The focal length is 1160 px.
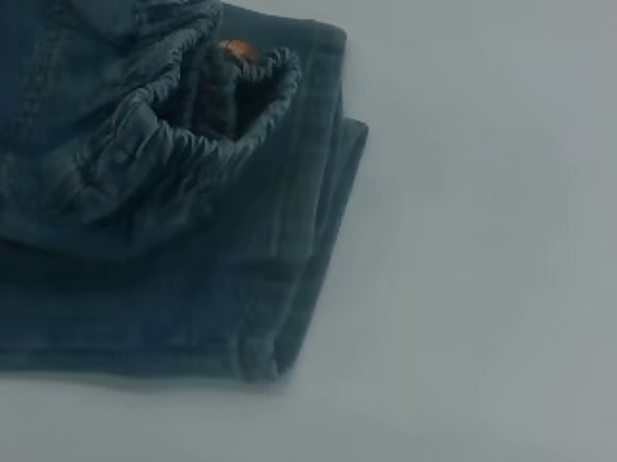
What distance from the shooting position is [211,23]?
529 millimetres

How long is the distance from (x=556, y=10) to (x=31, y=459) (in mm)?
416

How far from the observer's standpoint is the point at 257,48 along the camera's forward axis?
64.5cm

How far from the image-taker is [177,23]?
537 mm

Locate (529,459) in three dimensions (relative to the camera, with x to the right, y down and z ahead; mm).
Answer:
(93, 97, 502)

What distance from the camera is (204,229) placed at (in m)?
0.536

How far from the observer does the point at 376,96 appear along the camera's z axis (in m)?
0.651

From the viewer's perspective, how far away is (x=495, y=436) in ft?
1.666

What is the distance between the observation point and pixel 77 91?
1.809 feet

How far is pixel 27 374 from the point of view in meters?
0.510

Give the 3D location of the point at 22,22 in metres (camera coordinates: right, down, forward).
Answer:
(-0.144, -0.105, 0.583)

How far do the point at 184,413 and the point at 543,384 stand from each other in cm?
16.0

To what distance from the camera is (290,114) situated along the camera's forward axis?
605mm

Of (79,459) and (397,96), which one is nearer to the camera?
(79,459)

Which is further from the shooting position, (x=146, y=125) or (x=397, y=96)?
(x=397, y=96)

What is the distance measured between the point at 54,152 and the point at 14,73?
0.075 metres

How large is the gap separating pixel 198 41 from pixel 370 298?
0.475 feet

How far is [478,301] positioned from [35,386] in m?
0.209

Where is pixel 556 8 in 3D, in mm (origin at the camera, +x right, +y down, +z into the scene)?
(146, -132, 714)

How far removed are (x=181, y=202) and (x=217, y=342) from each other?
64 millimetres
